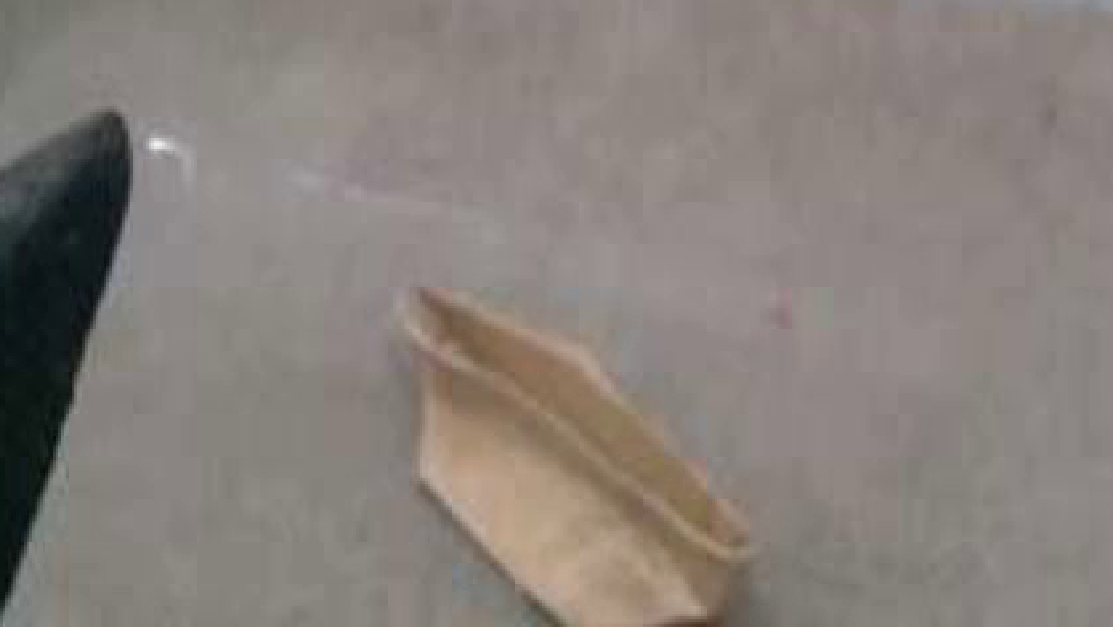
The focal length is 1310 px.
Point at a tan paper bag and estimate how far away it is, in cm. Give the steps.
Position in the image: (548, 466)
Opposite edges: (402, 304), (696, 625)
Size in pixels = sqrt((696 - 402)**2 + (625 - 304)**2) = 435 px
Physical size ~ 20.5 cm
Depth = focal length * physical size / size in pixels = 1310 * 20.5 / 435 = 61.7 cm
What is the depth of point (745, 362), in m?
0.679
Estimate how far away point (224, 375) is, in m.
0.645
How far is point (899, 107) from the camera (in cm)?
90.9
